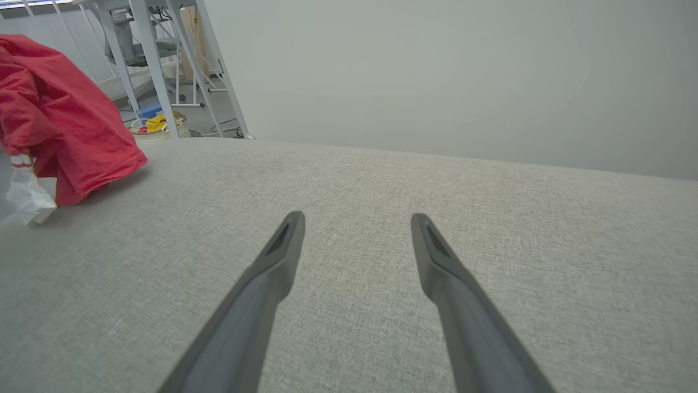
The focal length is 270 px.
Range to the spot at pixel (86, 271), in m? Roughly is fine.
The camera is 0.23 m from the spot at pixel (86, 271).

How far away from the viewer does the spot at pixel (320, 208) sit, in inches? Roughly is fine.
Its depth is about 10 in.

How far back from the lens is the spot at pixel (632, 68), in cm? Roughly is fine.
Roughly 36 cm from the viewpoint.

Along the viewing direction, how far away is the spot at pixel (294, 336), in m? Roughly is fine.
Looks like 0.16 m.

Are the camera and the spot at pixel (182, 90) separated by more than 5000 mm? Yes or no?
No

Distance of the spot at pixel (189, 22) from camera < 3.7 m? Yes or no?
Yes

